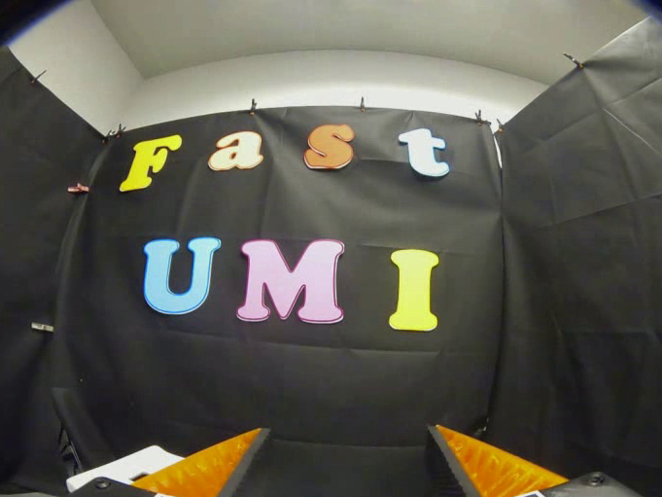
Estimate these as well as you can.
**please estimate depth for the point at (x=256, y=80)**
Maybe 144.5 centimetres.

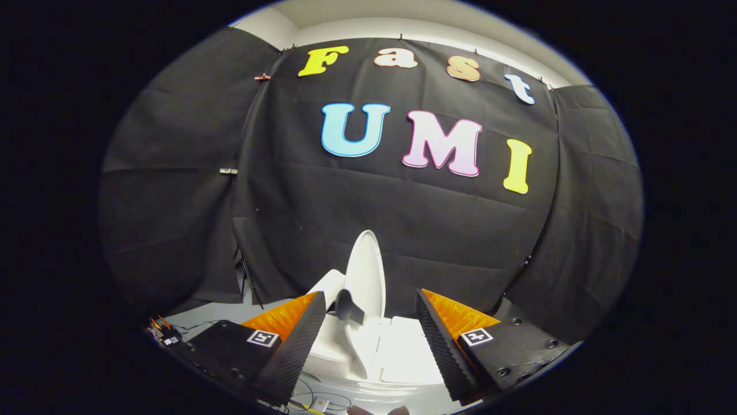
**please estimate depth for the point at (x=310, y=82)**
Maybe 77.9 centimetres.

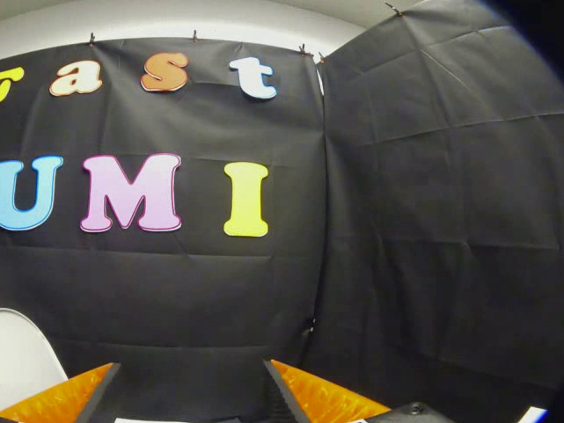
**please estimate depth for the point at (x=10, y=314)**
Maybe 33.2 centimetres.

